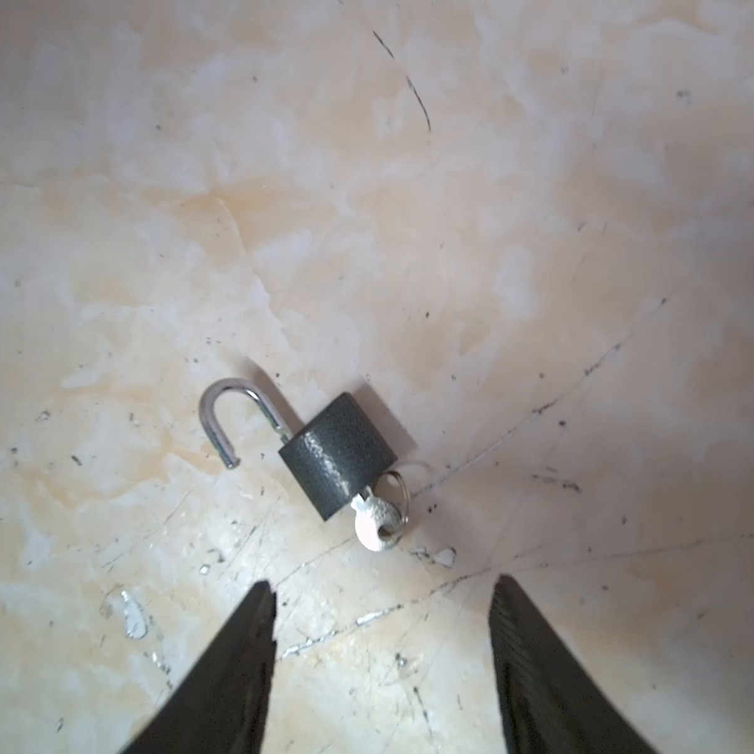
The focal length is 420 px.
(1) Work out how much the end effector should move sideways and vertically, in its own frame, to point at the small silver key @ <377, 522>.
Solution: right by 1 mm, down by 24 mm
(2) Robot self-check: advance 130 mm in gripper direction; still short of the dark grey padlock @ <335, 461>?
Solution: no
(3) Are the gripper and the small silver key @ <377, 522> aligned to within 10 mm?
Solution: no
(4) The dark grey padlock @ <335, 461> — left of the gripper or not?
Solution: yes
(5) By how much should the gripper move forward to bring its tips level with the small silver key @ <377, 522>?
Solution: 48 mm
